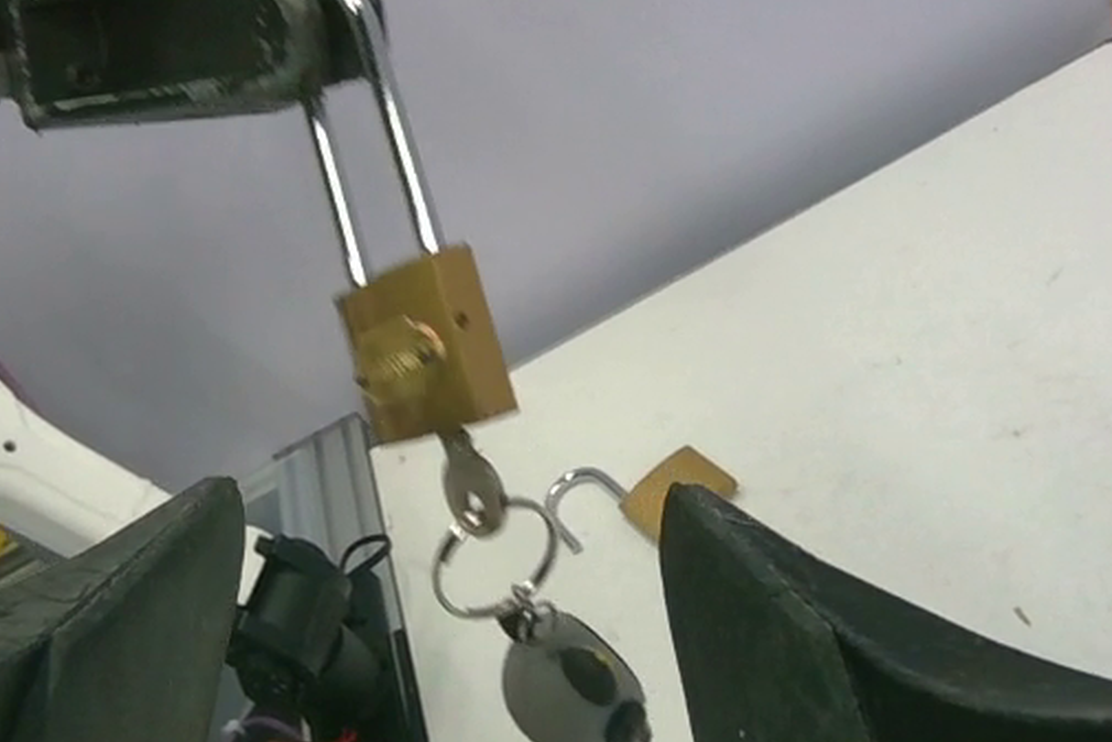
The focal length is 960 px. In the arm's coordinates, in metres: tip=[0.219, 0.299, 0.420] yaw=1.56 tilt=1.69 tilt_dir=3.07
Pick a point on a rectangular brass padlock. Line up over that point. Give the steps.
Rectangular brass padlock: at (419, 324)
Where the gripper would land: (449, 500)
Error right in the picture ≈ 0.009 m, ignoring height (the point only appears left of the landing spot because of the viewpoint)
Error up in the picture ≈ 0.010 m
Picture right, in the arm's axes = (cos(yaw), sin(yaw)) = (cos(1.56), sin(1.56)) = (0.011, 1.000)
Picture up, in the arm's axes = (-sin(yaw), cos(yaw)) = (-1.000, 0.011)
Move = error right × picture right + error up × picture up = 0.009 × (0.011, 1.000) + 0.010 × (-1.000, 0.011) = (-0.010, 0.009) m
New position = tip + move = (0.219, 0.299) + (-0.010, 0.009) = (0.209, 0.308) m
Length of the move = √((-0.010)² + 0.009²) = 0.013 m
Lined up before moving (within 0.02 m)? 0.013 < 0.02, so yes
